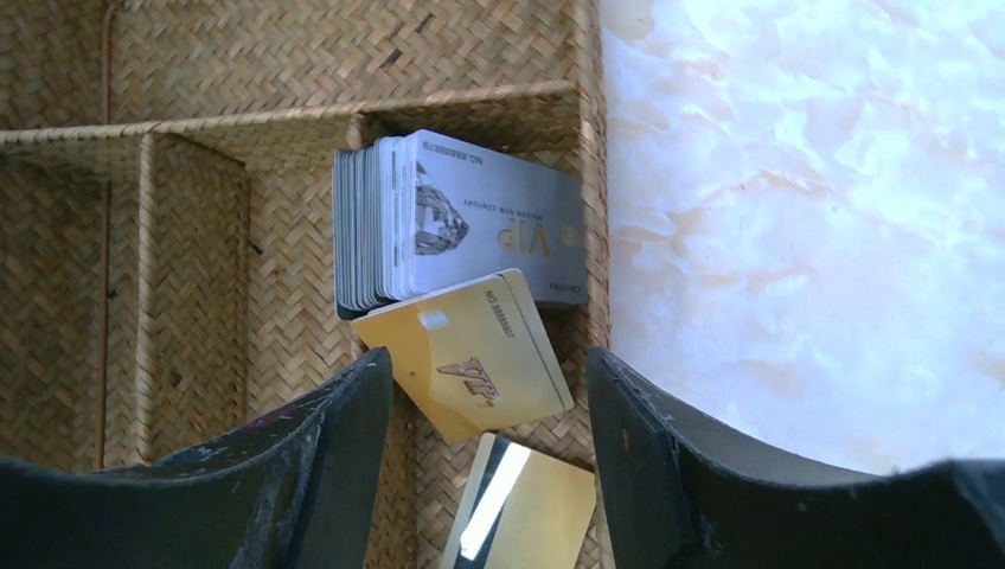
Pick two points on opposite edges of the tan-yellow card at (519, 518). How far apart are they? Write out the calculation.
True size ~ 5.4 cm
Opposite edges: (462, 499), (582, 539)
Size in the image = sqrt((582 - 462)**2 + (539 - 499)**2) = 126 px
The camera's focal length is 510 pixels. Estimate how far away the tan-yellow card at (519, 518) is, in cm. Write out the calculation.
Distance = focal length * true size / size in the image = 510 * 5.4 / 126 = 21.9 cm
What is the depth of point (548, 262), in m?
0.205
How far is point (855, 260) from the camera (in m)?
0.205
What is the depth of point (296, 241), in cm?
24.6
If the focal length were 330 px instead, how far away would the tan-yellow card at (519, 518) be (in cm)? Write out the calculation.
Distance = focal length * true size / size in the image = 330 * 5.4 / 126 = 14.1 cm
